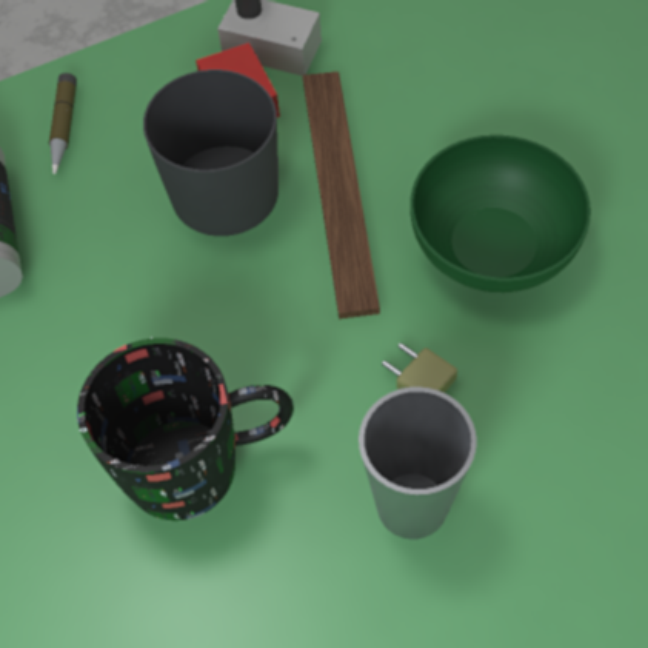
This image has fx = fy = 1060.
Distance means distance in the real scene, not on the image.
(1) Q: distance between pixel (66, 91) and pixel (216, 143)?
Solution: 13.8cm
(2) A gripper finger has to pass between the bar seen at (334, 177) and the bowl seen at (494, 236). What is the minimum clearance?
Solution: 4.0cm
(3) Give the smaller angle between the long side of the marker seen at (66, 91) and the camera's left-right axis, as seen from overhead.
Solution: 90 deg
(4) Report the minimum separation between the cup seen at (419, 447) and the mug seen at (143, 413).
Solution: 6.2cm
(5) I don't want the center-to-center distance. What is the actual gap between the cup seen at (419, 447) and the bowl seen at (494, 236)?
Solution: 13.1cm
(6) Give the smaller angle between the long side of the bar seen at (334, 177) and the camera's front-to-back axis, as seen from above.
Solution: 3 deg
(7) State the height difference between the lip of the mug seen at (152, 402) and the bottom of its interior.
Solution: 10.0cm
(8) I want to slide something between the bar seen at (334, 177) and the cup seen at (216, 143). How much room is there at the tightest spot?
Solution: 3.2cm
